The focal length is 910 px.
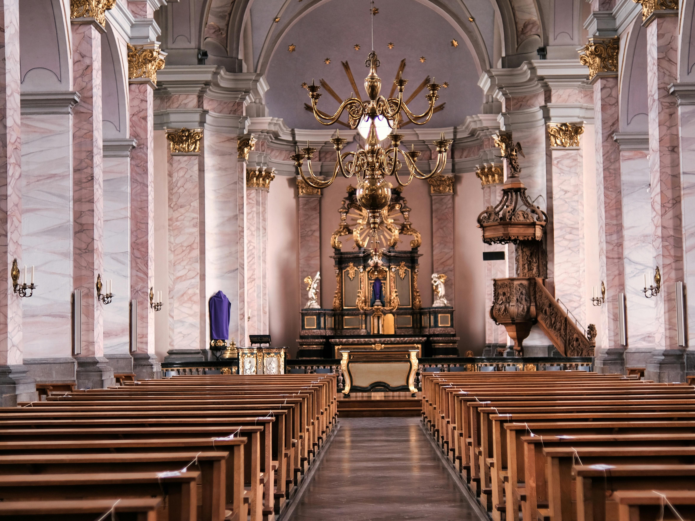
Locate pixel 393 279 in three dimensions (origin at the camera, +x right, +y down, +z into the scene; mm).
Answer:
(1357, 550, 26768)

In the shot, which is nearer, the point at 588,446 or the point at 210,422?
the point at 588,446

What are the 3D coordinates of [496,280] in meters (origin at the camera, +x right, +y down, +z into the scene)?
(3.08, 0.41, 18.64)

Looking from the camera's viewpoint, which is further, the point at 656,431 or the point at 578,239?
the point at 578,239

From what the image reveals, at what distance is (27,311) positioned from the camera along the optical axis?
1140 cm

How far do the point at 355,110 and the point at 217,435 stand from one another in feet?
34.8

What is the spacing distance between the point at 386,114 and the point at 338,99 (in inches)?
538

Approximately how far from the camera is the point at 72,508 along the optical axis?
2.63m

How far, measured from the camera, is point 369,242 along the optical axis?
27.3 m

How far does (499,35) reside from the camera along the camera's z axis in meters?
22.5

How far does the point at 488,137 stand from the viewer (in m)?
24.3

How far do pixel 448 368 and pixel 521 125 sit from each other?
5.84m

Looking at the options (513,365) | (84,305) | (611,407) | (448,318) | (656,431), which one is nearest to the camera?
(656,431)

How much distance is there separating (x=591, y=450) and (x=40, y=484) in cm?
207

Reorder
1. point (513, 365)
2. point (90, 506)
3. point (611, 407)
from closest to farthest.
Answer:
point (90, 506) < point (611, 407) < point (513, 365)

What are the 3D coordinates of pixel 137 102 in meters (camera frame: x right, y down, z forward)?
(-3.39, -2.55, 14.72)

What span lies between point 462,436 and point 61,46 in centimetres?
740

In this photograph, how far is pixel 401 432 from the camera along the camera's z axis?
458 inches

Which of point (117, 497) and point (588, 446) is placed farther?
point (588, 446)

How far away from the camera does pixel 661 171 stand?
38.5 feet

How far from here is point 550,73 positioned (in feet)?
61.2

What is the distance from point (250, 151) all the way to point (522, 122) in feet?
24.1

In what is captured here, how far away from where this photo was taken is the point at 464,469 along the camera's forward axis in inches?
294
